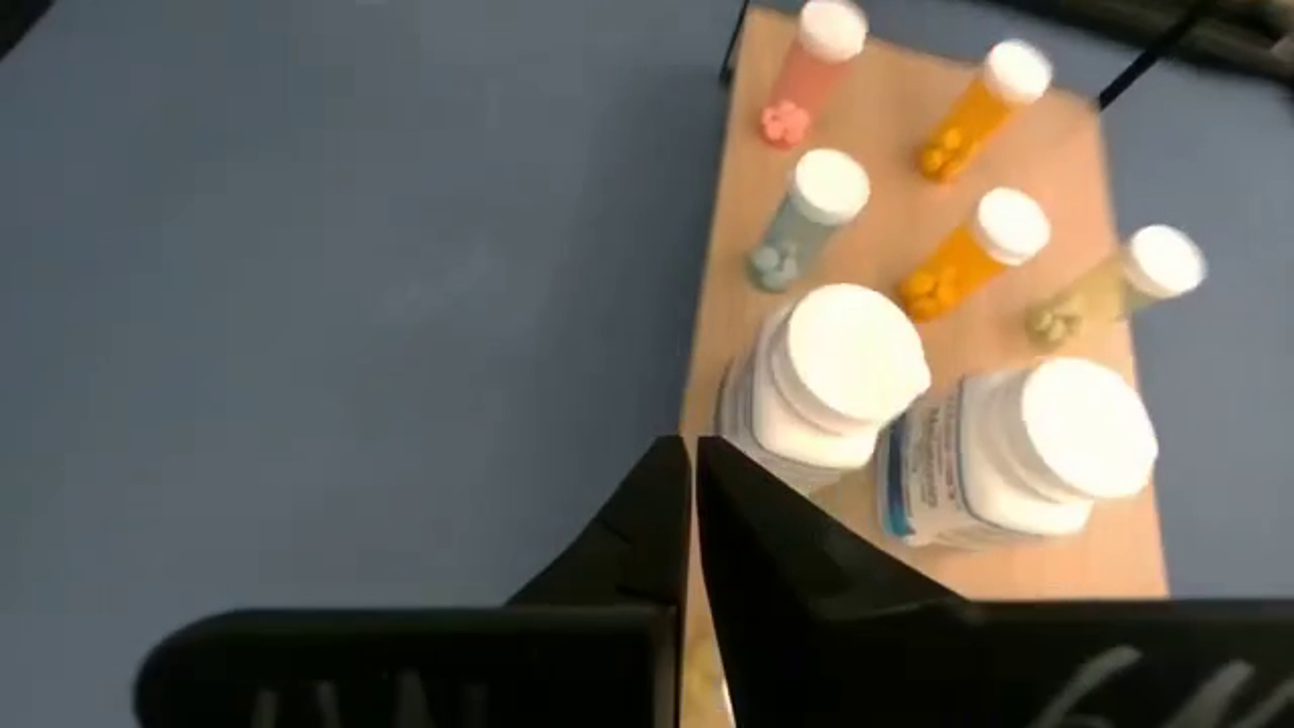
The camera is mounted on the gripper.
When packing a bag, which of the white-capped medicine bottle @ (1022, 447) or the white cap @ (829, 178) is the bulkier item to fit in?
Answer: The white-capped medicine bottle.
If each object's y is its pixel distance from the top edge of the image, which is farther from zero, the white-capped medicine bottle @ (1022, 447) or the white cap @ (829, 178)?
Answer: The white-capped medicine bottle.
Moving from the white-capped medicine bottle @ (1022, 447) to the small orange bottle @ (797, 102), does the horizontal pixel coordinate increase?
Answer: No.
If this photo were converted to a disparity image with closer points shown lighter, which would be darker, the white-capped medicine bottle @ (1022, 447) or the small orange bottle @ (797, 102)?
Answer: The small orange bottle.
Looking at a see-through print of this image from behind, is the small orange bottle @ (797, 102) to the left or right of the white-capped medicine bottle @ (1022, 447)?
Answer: Right.
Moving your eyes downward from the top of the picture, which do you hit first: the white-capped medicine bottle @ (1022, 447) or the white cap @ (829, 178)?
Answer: The white cap.
